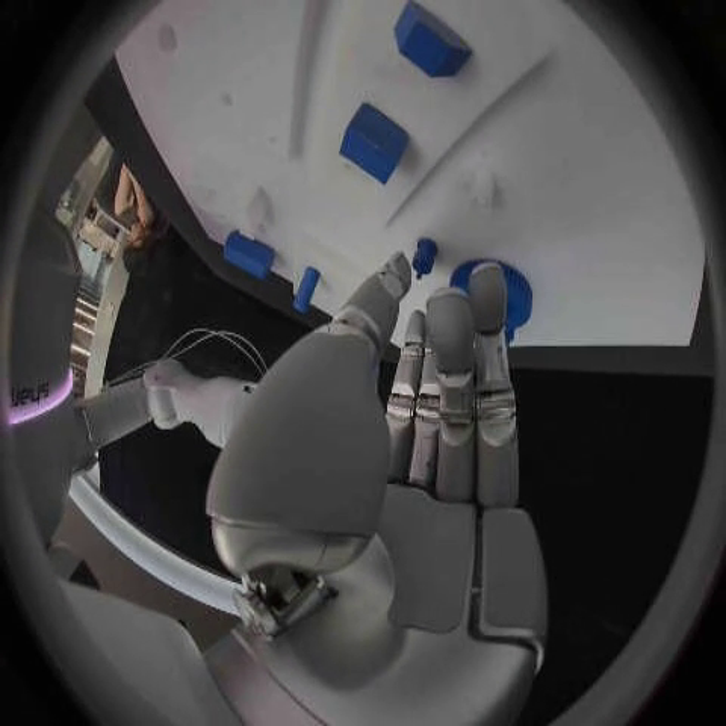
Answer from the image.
Input: Find the distance between the surface at [260, 241] and the camera.
Output: The distance from the camera to the surface at [260, 241] is 202 mm.
Input: For this image, is the camera closer to the surface at [431, 198] or not, when compared with the small blue peg seen at [424, 254]? (yes/no)
Output: yes
Input: Estimate the camera's range to the surface at [392, 200].
Output: The surface at [392, 200] appears at a camera distance of 96 mm.
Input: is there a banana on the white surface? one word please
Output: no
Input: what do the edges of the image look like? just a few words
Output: dark, with a rounded border
Input: what depth is the surface at [428, 282] at
Output: The scene depth at the surface at [428, 282] is 161 mm.
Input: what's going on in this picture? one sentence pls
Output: a grey robot hand with its fingers extended is reaching toward several blue objects on a white surface.
